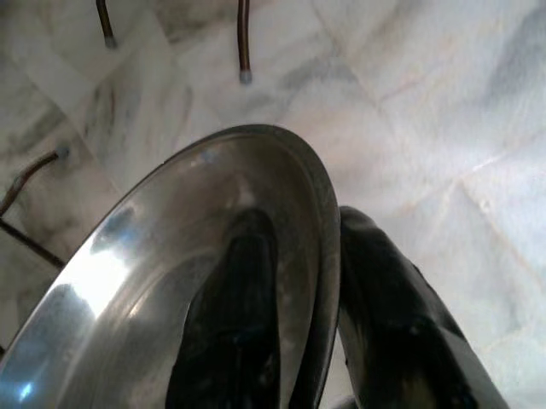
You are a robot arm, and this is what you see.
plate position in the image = (153, 280)
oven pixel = not in this picture
